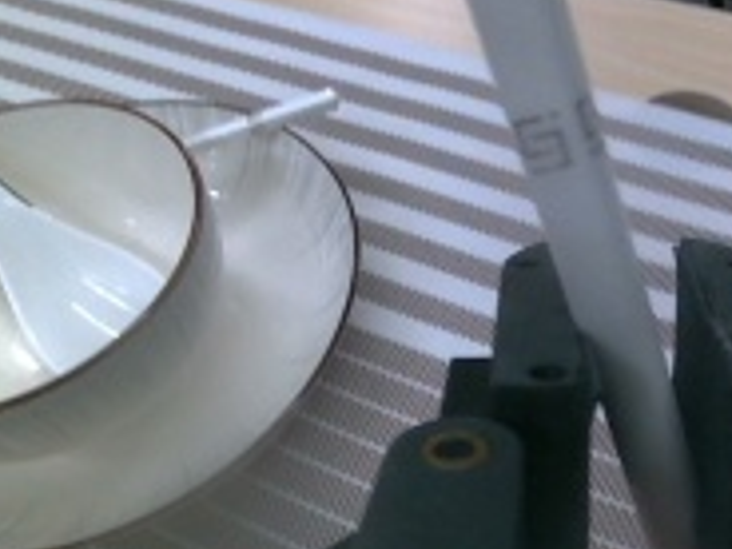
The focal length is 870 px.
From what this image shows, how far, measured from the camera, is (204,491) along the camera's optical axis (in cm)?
26.8

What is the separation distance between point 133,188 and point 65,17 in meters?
0.208

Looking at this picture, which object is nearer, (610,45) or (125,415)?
(125,415)

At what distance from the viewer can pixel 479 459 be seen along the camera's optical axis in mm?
69

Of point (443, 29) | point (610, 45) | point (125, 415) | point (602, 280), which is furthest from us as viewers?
point (443, 29)

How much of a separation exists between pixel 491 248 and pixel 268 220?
0.087 metres

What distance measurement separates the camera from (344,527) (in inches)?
10.75

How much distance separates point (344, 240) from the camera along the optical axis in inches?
12.05

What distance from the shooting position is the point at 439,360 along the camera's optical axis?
0.989 ft

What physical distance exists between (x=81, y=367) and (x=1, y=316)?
0.093 metres

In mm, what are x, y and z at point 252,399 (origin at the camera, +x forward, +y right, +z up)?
(305, -35, -42)

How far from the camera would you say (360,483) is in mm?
280

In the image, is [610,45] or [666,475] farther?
[610,45]

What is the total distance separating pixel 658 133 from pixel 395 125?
0.113 meters

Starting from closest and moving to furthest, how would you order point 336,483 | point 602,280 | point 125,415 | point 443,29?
point 602,280 → point 125,415 → point 336,483 → point 443,29

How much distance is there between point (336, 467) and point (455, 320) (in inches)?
2.58

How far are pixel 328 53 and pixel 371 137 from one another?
0.063m

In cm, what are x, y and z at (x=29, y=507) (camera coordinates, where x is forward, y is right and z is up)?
(28.7, -9.8, -7.0)

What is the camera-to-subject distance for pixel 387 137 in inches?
14.77

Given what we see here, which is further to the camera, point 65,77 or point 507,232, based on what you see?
point 65,77

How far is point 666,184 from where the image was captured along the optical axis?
1.078ft

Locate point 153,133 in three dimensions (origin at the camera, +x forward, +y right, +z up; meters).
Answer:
(0.289, -0.064, 0.044)

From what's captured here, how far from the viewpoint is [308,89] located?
40.4 centimetres
